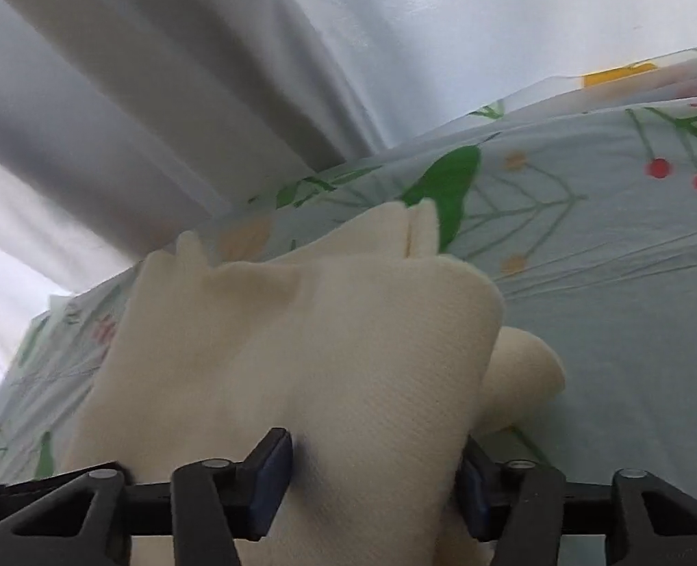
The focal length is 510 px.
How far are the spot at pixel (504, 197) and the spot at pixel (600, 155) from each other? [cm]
5.5 cm
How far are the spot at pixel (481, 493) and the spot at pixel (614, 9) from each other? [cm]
32.3 cm
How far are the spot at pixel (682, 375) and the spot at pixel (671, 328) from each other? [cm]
2.0 cm
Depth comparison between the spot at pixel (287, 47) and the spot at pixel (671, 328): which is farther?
the spot at pixel (287, 47)
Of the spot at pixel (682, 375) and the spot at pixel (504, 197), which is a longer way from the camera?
the spot at pixel (504, 197)
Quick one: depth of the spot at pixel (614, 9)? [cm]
26.9 cm
